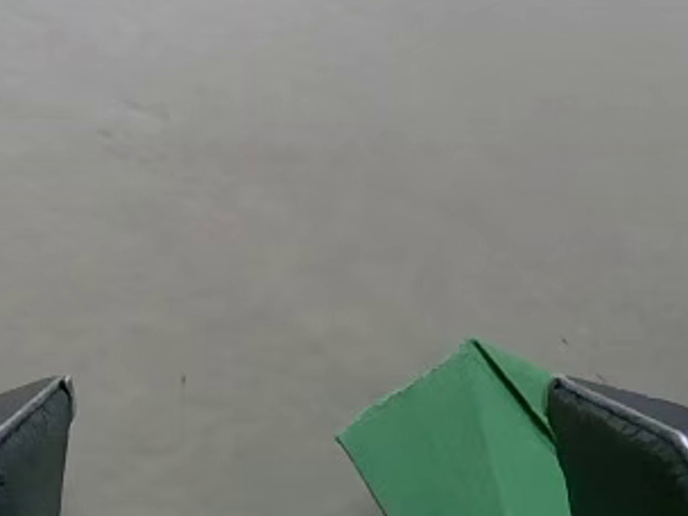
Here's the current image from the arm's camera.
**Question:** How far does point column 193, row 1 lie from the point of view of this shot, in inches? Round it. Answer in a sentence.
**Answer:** From the lens, point column 193, row 1 is about 7 inches away.

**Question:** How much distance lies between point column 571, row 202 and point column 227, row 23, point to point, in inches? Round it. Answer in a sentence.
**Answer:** Measured in 3D, the distance from point column 571, row 202 to point column 227, row 23 is 4 inches.

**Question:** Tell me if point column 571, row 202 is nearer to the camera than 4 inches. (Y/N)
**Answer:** N.

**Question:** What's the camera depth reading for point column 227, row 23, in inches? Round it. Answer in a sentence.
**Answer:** The z-distance from the camera to point column 227, row 23 is 7 inches.

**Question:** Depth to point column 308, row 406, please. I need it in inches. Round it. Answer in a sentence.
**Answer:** From the lens, point column 308, row 406 is about 5 inches away.

